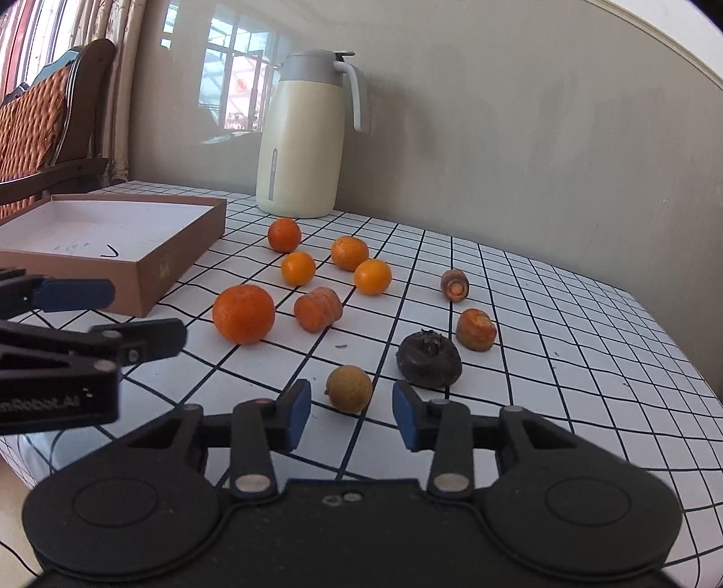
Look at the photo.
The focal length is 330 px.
(1) Straight-line distance, point [546, 388] to point [189, 87]? In inches, please.
Solution: approx. 33.8in
(2) What is the distance between the camera and point [97, 132]? In inches, please.
Solution: approx. 24.0in
(3) If you stretched a string from point [619, 160] straight to point [485, 536], how long would it be? In inches, please.
Solution: approx. 26.8in
(4) How far from the camera would you say point [619, 160] is? In inches, please.
Solution: approx. 16.9in
(5) Where along the depth axis is point [546, 388], counting from the camera? In inches, please.
Solution: approx. 8.9in
(6) Depth to point [189, 87], please. In inches, please.
Solution: approx. 23.2in
